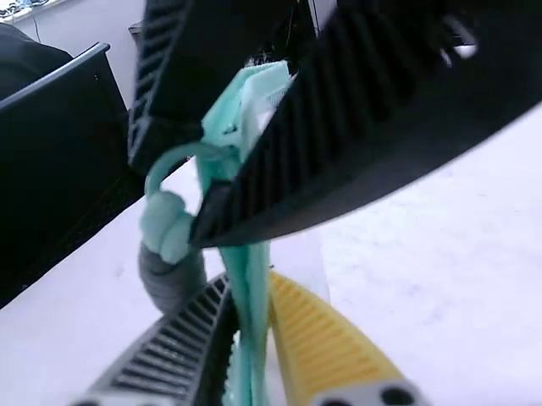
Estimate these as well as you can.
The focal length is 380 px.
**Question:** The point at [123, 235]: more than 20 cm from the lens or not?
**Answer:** yes

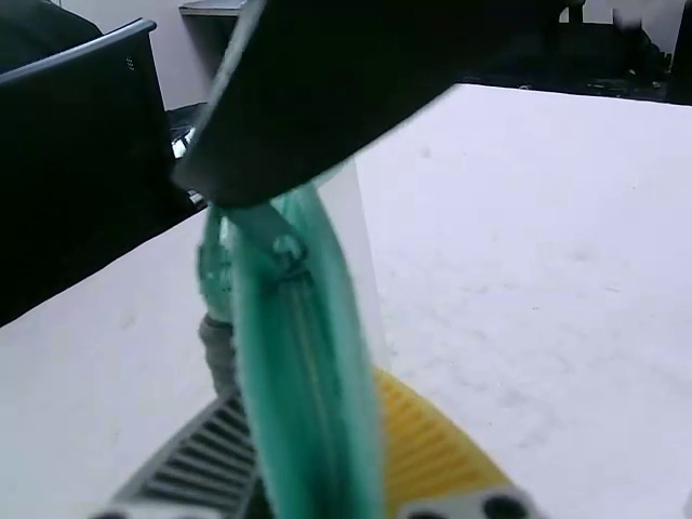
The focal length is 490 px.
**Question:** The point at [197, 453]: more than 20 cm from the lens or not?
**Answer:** no

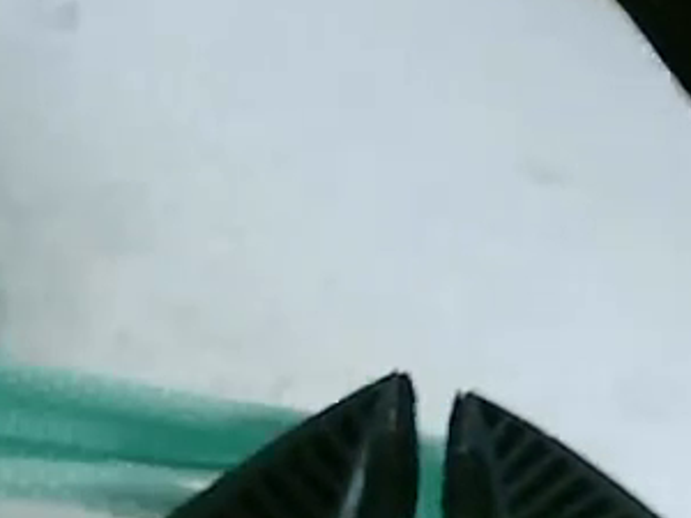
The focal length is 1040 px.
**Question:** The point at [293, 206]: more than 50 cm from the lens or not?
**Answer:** no

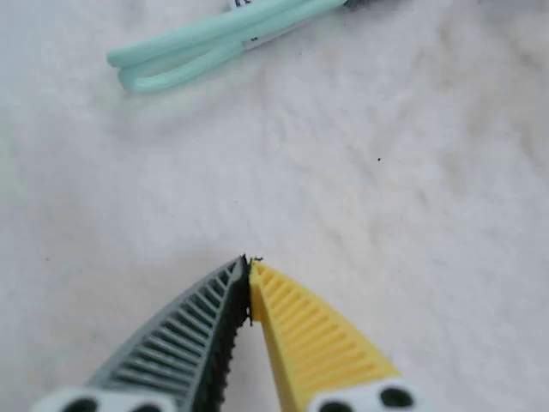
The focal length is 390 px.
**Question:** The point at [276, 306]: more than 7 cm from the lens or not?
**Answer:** yes

